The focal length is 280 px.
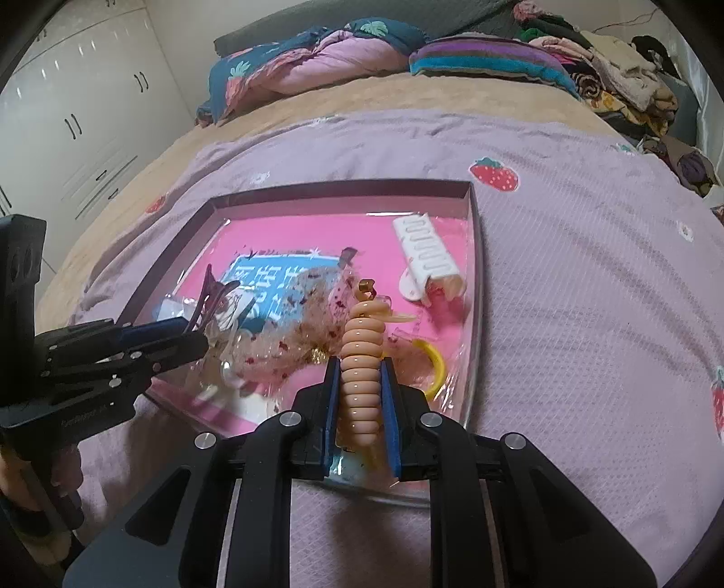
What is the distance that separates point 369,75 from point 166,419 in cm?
125.9

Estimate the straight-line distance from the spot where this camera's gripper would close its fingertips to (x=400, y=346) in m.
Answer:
0.028

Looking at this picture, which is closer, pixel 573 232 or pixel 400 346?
pixel 400 346

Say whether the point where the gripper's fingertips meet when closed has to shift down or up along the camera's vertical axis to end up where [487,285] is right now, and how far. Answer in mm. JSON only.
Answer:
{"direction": "up", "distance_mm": 45}

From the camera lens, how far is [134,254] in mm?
331

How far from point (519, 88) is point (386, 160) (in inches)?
26.21

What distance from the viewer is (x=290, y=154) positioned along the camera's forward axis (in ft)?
1.286

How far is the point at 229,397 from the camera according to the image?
0.169 m

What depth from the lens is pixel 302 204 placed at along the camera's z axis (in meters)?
0.274

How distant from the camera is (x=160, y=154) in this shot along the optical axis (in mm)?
1765

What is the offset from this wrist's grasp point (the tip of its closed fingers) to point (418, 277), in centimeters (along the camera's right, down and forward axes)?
(3.2, -4.8, 2.4)

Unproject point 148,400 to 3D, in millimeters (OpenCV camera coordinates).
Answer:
(-186, 91, 180)

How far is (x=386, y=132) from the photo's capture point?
0.374 metres

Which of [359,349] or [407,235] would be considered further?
[407,235]

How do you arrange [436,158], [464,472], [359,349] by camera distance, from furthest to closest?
[436,158], [359,349], [464,472]

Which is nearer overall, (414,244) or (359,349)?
(359,349)

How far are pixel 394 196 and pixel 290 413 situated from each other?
0.689ft

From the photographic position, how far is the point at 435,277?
146 millimetres

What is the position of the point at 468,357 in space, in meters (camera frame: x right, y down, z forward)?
(0.055, 0.030, 0.132)

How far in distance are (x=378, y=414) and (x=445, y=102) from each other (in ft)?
2.058

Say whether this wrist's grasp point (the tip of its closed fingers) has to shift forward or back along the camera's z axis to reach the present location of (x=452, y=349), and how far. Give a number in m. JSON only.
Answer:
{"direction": "forward", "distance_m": 0.031}

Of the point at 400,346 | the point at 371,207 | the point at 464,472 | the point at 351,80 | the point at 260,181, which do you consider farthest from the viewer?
the point at 351,80

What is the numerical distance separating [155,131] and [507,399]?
9.465 ft

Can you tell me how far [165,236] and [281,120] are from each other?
1.626ft

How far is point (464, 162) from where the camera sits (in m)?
0.282

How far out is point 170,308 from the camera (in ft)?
0.614

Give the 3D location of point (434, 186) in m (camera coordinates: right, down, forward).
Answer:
(0.064, -0.095, 0.219)
